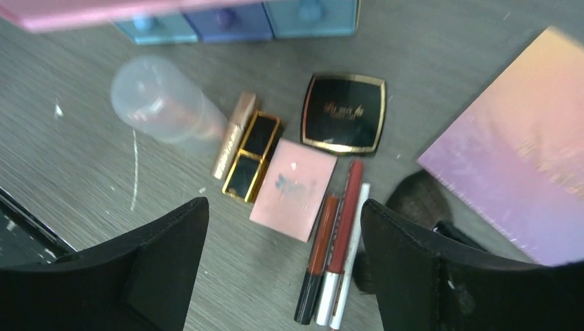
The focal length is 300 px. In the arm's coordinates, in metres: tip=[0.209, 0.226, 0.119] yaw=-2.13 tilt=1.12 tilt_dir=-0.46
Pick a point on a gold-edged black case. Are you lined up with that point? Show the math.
Gold-edged black case: at (251, 155)
Spot straight below the gripper: (306, 218)
Offset right in the image: about -0.043 m
Offset up in the image: about 0.051 m
Image right, in the arm's axes = (cos(yaw), sin(yaw)) = (cos(-2.13), sin(-2.13)) = (-0.531, -0.848)
Image up, in the arm's axes = (-sin(yaw), cos(yaw)) = (0.848, -0.531)
Move = offset right * image right + offset up * image up = -0.043 * (-0.531, -0.848) + 0.051 * (0.848, -0.531) = (0.066, 0.009) m
New position = tip + move = (0.209, 0.226) + (0.066, 0.009) = (0.275, 0.235) m
Distance to move = sqrt(0.066^2 + 0.009^2) = 0.067 m
Lined up (within 0.02 m)? 0.067 >= 0.02, so no
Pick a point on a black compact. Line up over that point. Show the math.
Black compact: at (343, 112)
Spot straight below the gripper: (306, 218)
Offset right in the image: about 0.034 m
Offset up in the image: about 0.084 m
Image right, in the arm's axes = (cos(yaw), sin(yaw)) = (cos(-2.13), sin(-2.13)) = (-0.531, -0.848)
Image up, in the arm's axes = (-sin(yaw), cos(yaw)) = (0.848, -0.531)
Move = offset right * image right + offset up * image up = 0.034 * (-0.531, -0.848) + 0.084 * (0.848, -0.531) = (0.053, -0.073) m
New position = tip + move = (0.209, 0.226) + (0.053, -0.073) = (0.262, 0.153) m
Distance to move = sqrt(0.053^2 + (-0.073)^2) = 0.090 m
Lined up before moving (within 0.02 m)? 0.090 >= 0.02, so no
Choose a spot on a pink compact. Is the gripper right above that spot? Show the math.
Pink compact: at (292, 189)
Spot straight below the gripper: (306, 218)
Offset right in the image: about -0.011 m
Offset up in the image: about 0.023 m
Image right, in the arm's axes = (cos(yaw), sin(yaw)) = (cos(-2.13), sin(-2.13)) = (-0.531, -0.848)
Image up, in the arm's axes = (-sin(yaw), cos(yaw)) = (0.848, -0.531)
Move = offset right * image right + offset up * image up = -0.011 * (-0.531, -0.848) + 0.023 * (0.848, -0.531) = (0.025, -0.003) m
New position = tip + move = (0.209, 0.226) + (0.025, -0.003) = (0.234, 0.223) m
Distance to move = sqrt(0.025^2 + (-0.003)^2) = 0.025 m
Lined up (within 0.02 m)? 0.025 >= 0.02, so no
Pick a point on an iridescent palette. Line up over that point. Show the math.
Iridescent palette: at (516, 166)
Spot straight below the gripper: (306, 218)
Offset right in the image: about 0.163 m
Offset up in the image: about 0.037 m
Image right, in the arm's axes = (cos(yaw), sin(yaw)) = (cos(-2.13), sin(-2.13)) = (-0.531, -0.848)
Image up, in the arm's axes = (-sin(yaw), cos(yaw)) = (0.848, -0.531)
Move = offset right * image right + offset up * image up = 0.163 * (-0.531, -0.848) + 0.037 * (0.848, -0.531) = (-0.055, -0.158) m
New position = tip + move = (0.209, 0.226) + (-0.055, -0.158) = (0.154, 0.068) m
Distance to move = sqrt((-0.055)^2 + (-0.158)^2) = 0.167 m
Lined up before moving (within 0.02 m)? 0.167 >= 0.02, so no
